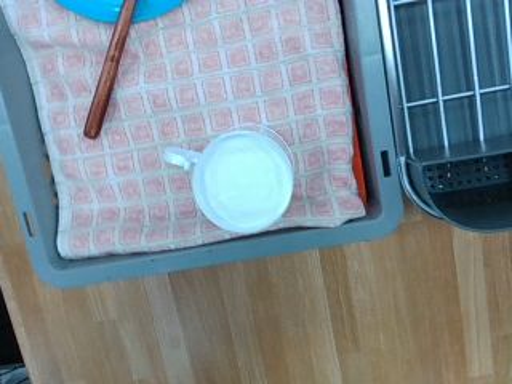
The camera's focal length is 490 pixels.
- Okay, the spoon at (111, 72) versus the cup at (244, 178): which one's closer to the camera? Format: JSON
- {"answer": "cup"}
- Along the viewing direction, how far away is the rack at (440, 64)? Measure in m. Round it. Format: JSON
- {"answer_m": 0.43}
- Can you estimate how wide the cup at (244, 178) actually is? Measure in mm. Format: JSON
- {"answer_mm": 67}
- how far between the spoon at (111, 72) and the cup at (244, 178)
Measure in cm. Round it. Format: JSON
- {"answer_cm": 14}
